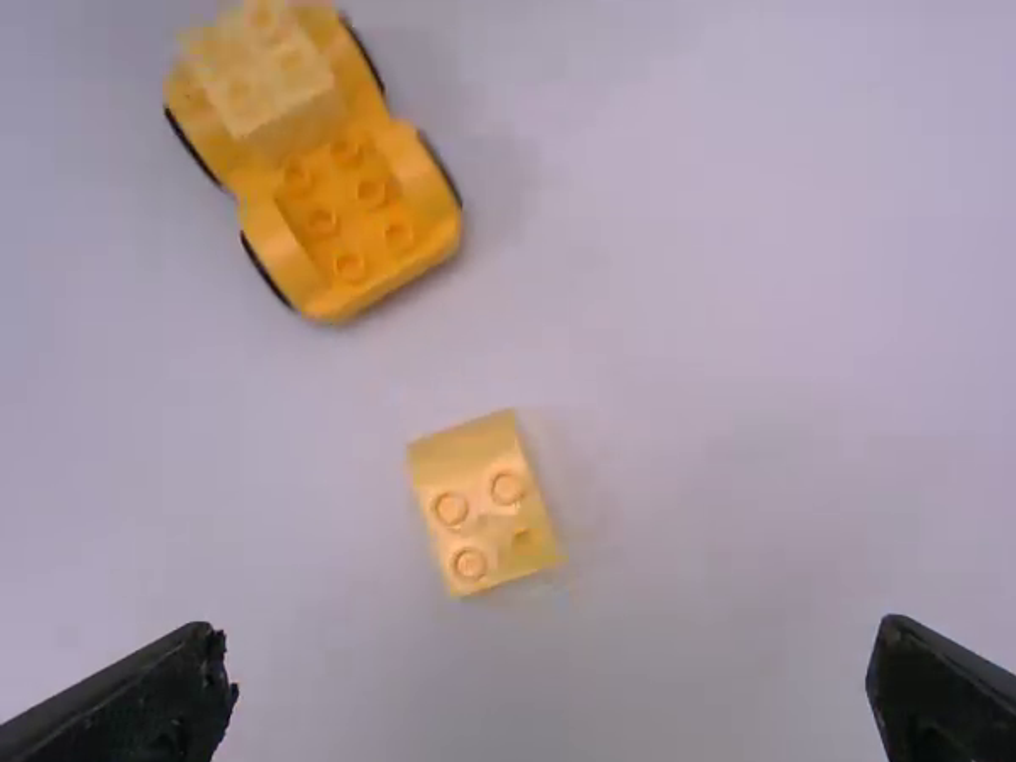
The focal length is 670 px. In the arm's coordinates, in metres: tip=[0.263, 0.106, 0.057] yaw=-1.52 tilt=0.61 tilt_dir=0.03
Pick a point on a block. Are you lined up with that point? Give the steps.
Block: pixel (486, 503)
Where the gripper would land if lowered straight down: (547, 588)
Offset right in the image: about -0.015 m
Offset up in the image: about 0.024 m
Image right, in the arm's axes = (cos(yaw), sin(yaw)) = (cos(-1.52), sin(-1.52)) = (0.051, -0.999)
Image up, in the arm's axes = (-sin(yaw), cos(yaw)) = (0.999, 0.051)
Move = offset right * image right + offset up * image up = -0.015 * (0.051, -0.999) + 0.024 * (0.999, 0.051) = (0.023, 0.016) m
Goal = tip + move = (0.263, 0.106) + (0.023, 0.016) = (0.286, 0.122) m
Length of the move = sqrt(0.023^2 + 0.016^2) = 0.028 m
Lined up (within 0.02 m)? 0.028 >= 0.02, so no
